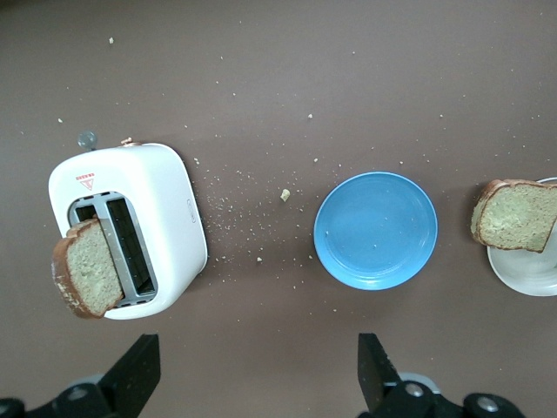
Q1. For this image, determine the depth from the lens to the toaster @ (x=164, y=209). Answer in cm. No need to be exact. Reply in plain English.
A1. The estimated depth of the toaster @ (x=164, y=209) from the camera is 43 cm.

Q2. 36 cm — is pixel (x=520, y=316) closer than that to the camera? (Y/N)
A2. N

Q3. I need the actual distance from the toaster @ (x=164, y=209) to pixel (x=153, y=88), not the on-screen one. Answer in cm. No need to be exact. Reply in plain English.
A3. The 3D distance between the toaster @ (x=164, y=209) and pixel (x=153, y=88) comes to 22 cm.

